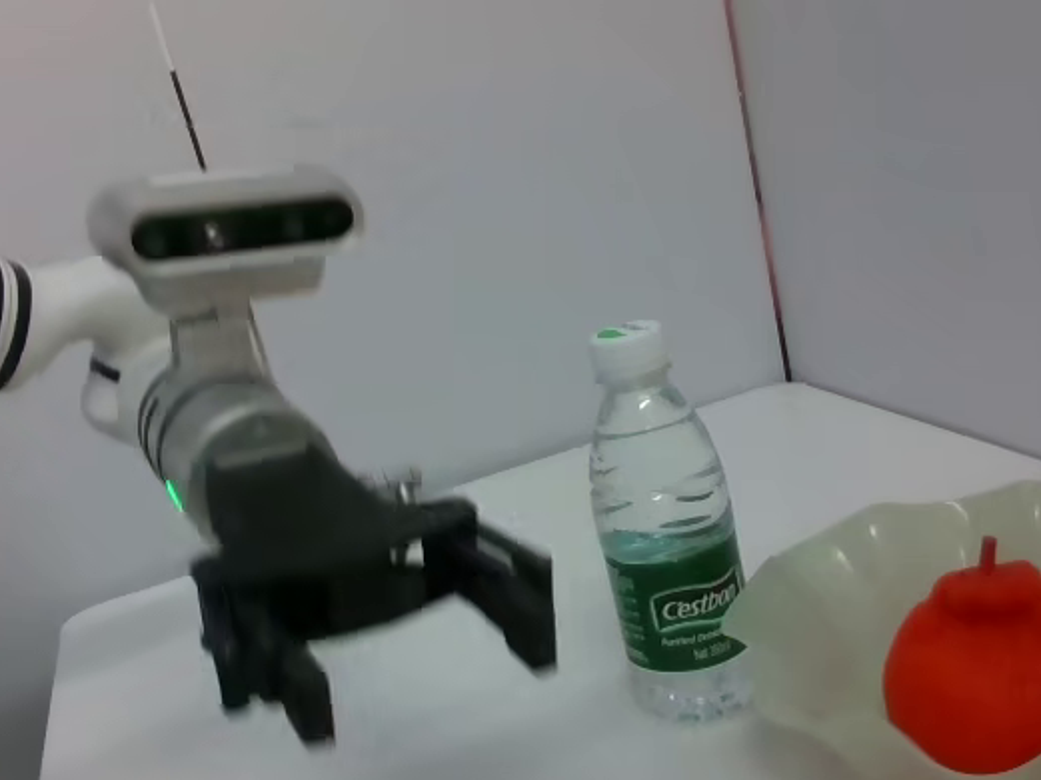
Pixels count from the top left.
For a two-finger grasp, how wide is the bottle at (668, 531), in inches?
2.3
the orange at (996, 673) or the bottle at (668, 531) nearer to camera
orange
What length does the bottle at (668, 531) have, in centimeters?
18.5
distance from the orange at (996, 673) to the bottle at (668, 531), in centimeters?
13.7
